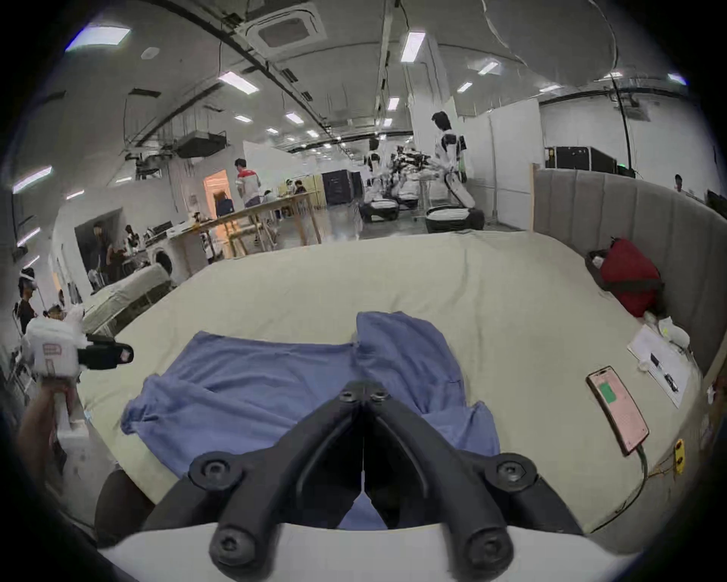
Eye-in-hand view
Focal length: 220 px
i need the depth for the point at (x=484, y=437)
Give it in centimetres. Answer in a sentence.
The camera is separated from the point at (x=484, y=437) by 18.5 cm.
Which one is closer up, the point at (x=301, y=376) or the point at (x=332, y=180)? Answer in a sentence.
Checking the point at (x=301, y=376) against the point at (x=332, y=180), the one with less depth is the point at (x=301, y=376).
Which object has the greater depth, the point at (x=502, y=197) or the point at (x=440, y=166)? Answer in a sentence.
For the point at (x=502, y=197) versus the point at (x=440, y=166), the deeper object is the point at (x=502, y=197).
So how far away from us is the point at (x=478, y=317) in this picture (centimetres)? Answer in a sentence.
The photo places the point at (x=478, y=317) at a depth of 39.8 cm.
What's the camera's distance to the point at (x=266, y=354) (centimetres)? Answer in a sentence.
Looking through the camera, the point at (x=266, y=354) is about 38.0 cm away.
